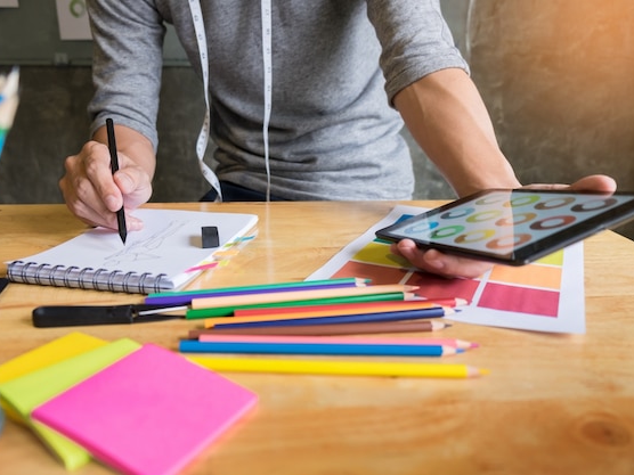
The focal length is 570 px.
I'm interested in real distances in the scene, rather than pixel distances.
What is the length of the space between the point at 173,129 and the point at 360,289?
114cm

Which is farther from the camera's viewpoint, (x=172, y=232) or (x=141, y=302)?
(x=172, y=232)

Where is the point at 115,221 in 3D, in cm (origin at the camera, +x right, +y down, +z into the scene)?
(-23, -2, 66)

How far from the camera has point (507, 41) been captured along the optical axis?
4.66ft

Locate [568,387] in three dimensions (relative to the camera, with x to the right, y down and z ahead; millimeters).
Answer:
(160, 96, 368)

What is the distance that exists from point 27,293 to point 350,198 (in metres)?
0.60

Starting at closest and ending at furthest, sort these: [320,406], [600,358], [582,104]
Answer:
[320,406] < [600,358] < [582,104]

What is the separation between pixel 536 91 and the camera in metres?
1.46

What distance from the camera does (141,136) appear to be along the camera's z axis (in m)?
0.92

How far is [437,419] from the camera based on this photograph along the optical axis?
331 millimetres

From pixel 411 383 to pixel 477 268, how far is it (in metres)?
0.19

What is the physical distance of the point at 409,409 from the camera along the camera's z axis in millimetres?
339

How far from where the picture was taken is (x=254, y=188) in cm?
104

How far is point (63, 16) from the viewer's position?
1.38m

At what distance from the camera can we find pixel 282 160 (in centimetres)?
104

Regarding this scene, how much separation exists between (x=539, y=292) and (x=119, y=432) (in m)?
0.38

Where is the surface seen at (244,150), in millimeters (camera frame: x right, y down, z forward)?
(-135, -162, 1066)

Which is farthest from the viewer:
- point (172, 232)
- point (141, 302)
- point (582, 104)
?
point (582, 104)

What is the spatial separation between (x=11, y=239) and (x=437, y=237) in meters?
0.48

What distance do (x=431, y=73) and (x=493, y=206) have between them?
25 cm

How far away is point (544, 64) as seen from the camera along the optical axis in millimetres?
1438

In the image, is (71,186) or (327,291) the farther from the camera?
(71,186)

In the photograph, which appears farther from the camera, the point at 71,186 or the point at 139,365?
the point at 71,186
